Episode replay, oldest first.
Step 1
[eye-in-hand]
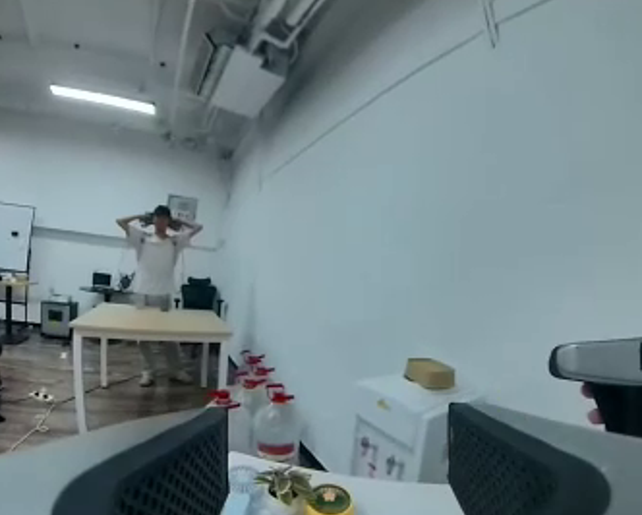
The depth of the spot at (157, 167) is 14.7 ft.
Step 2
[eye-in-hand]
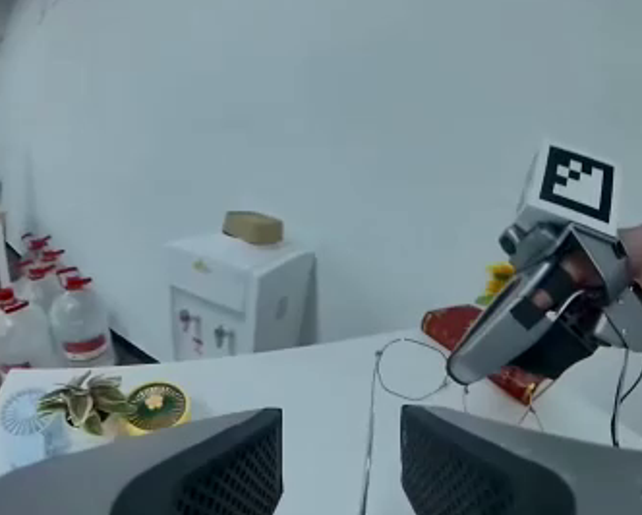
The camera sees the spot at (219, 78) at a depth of 3.0 ft.
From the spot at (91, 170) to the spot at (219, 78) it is 3.2 ft.
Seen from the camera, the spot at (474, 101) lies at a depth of 2.1 ft.
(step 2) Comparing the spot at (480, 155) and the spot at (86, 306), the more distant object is the spot at (86, 306).
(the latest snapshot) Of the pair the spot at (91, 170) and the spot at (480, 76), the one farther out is the spot at (91, 170).
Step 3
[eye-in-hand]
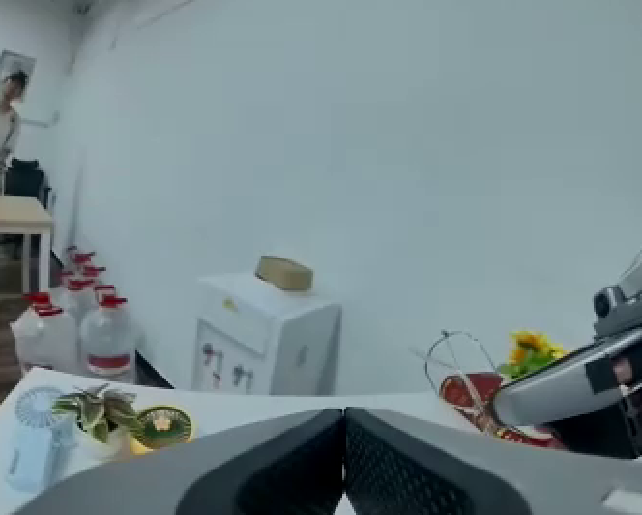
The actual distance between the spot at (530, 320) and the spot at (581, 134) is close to 1.6 ft.
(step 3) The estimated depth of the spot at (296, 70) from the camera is 3.2 ft.
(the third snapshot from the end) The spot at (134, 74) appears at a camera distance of 10.6 ft.
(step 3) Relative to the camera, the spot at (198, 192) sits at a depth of 4.1 ft.
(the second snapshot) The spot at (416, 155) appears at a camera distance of 2.3 ft.
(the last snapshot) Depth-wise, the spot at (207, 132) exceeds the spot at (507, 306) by 1.9 ft.
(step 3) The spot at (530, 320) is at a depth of 2.0 ft.
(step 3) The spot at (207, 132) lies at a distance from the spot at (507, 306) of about 4.4 ft.
